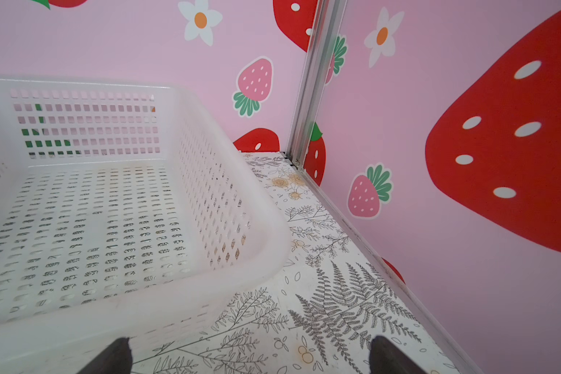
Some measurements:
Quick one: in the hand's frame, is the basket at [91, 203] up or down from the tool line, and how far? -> Go 35 mm down.
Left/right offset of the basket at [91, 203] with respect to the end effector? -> I'd say 186 mm left.
